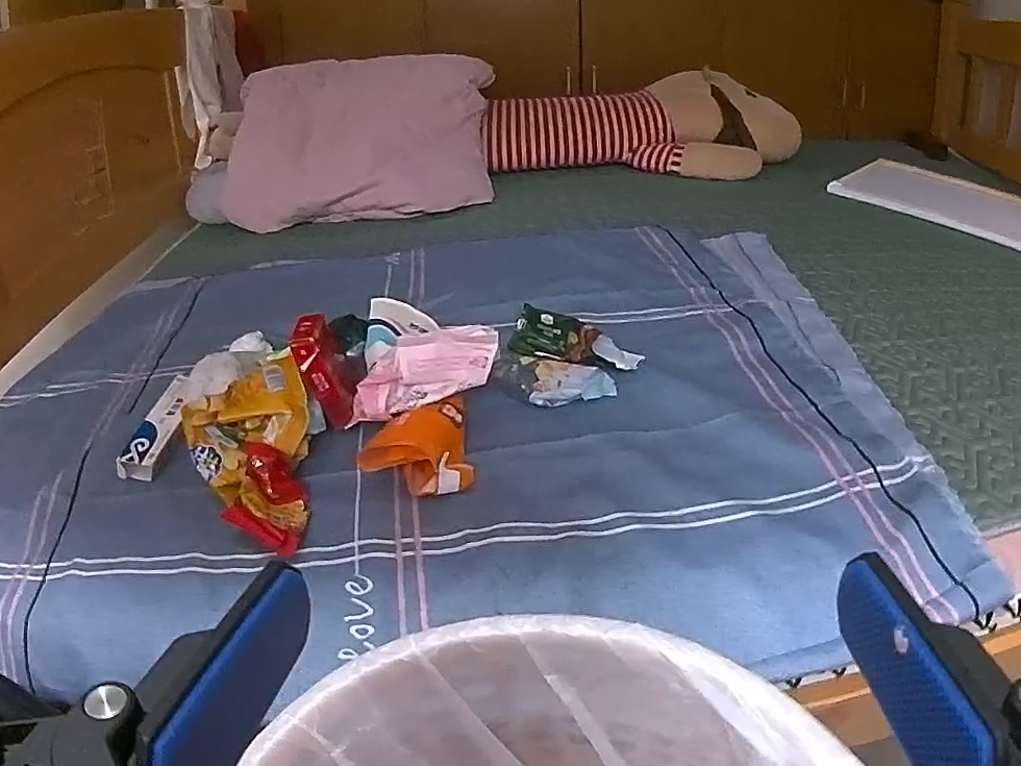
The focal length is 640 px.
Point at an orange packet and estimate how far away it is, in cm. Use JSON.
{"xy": [420, 446], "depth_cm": 44.8}
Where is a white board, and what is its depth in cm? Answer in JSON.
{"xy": [951, 206], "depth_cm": 108.2}
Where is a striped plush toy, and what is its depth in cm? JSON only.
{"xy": [639, 133], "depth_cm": 122.7}
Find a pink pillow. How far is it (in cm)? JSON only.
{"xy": [357, 154], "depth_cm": 102.6}
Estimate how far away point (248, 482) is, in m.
0.422
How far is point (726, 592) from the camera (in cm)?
38.8
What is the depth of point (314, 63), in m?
1.141
